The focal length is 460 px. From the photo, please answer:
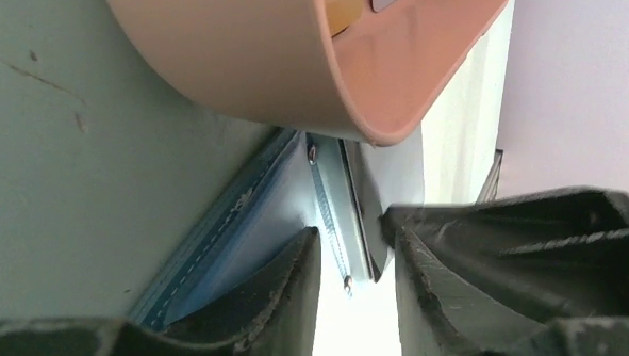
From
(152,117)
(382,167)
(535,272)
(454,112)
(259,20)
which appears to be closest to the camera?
(259,20)

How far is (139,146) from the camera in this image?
0.293 ft

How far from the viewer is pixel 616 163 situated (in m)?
0.62

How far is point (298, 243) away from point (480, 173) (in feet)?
1.51

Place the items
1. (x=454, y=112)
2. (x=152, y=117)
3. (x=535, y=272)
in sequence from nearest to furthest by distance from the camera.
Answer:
(x=152, y=117), (x=535, y=272), (x=454, y=112)

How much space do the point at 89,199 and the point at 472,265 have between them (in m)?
0.11

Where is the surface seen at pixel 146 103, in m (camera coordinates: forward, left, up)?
(0.089, 0.031, 0.014)

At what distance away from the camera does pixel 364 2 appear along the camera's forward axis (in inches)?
5.93

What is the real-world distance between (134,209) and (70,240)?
0.01 meters

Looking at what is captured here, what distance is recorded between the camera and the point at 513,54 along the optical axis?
2.075 ft

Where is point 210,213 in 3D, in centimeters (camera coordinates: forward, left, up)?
(11.0, 2.4, -0.8)

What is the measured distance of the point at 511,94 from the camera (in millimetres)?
657

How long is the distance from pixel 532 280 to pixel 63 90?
13.2 centimetres

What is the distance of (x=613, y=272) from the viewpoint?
0.14m

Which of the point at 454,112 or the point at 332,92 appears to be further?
the point at 454,112

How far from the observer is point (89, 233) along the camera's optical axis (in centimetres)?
8.3

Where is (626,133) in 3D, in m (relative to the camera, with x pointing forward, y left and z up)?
(0.602, -0.440, 0.063)

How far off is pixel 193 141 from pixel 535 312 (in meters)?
0.10

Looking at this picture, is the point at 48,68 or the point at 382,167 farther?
the point at 382,167

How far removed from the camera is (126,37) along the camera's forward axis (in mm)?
82

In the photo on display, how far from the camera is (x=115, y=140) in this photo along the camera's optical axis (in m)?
0.08
